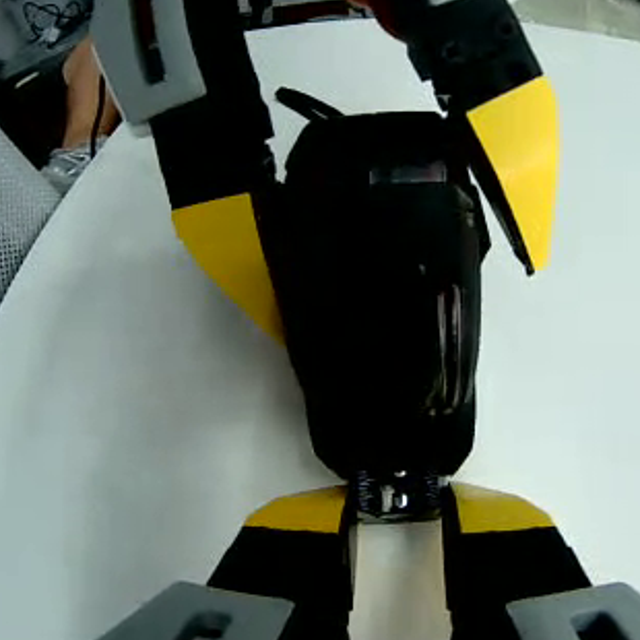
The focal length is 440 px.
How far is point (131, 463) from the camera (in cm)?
12.8
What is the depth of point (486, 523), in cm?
8.5
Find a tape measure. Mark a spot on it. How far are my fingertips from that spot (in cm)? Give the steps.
Where the fingertips would meet: pixel (397, 483), depth ~ 12.5 cm
Tape measure: pixel (387, 290), depth ~ 9.1 cm
Ahead = object depth - fingertip depth = 9.1 - 12.5 = -3.4 cm
Right of the fingertips ~ -0.4 cm
Down from the fingertips ~ -6.0 cm
Straight-line distance = sqrt(ahead**2 + right**2 + down**2) = sqrt((-3.4)**2 + (-0.4)**2 + (-6.0)**2) = 6.9 cm
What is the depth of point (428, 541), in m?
0.11
